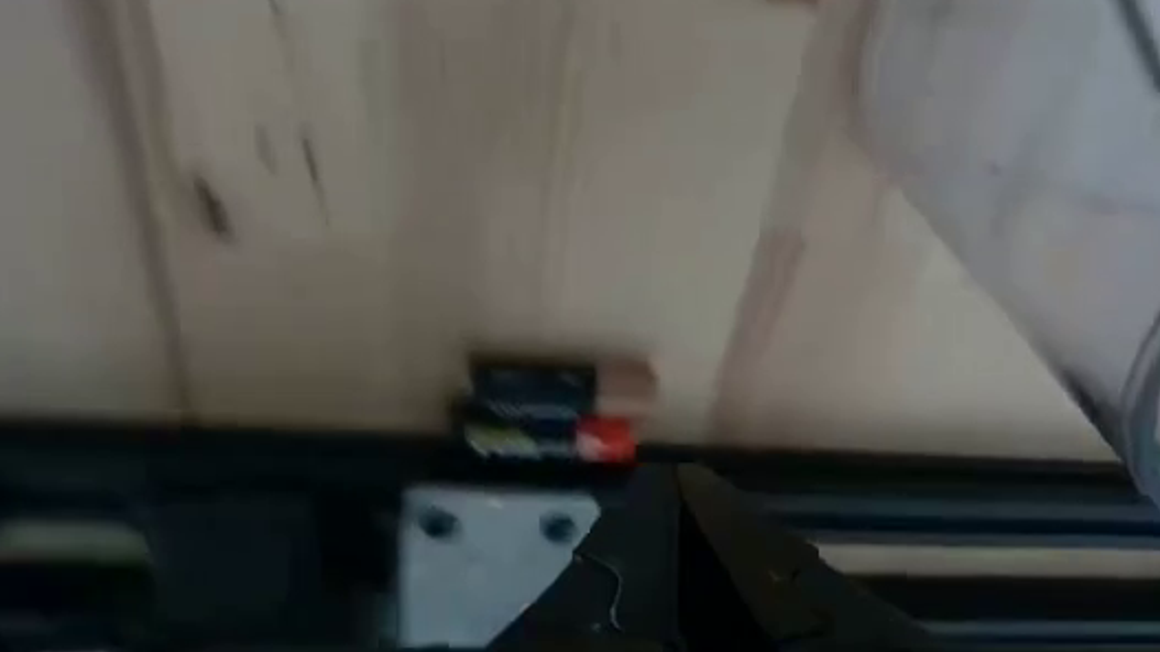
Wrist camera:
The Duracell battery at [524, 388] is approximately 0.015 metres in width.
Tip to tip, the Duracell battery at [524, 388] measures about 0.048 metres.
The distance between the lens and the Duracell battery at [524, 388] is 0.180 metres.
